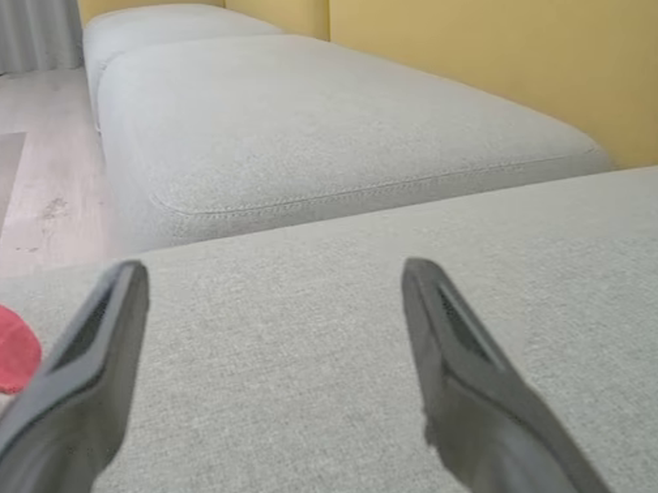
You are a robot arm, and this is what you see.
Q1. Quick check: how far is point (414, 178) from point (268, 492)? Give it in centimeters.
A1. 48.4 centimeters

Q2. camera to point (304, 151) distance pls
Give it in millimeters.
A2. 692 millimeters

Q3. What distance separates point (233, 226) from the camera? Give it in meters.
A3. 0.612 meters

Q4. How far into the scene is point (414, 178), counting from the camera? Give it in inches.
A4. 26.6 inches

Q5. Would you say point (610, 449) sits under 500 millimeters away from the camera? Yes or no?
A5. Yes

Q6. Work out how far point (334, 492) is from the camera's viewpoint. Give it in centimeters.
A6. 23.4 centimeters

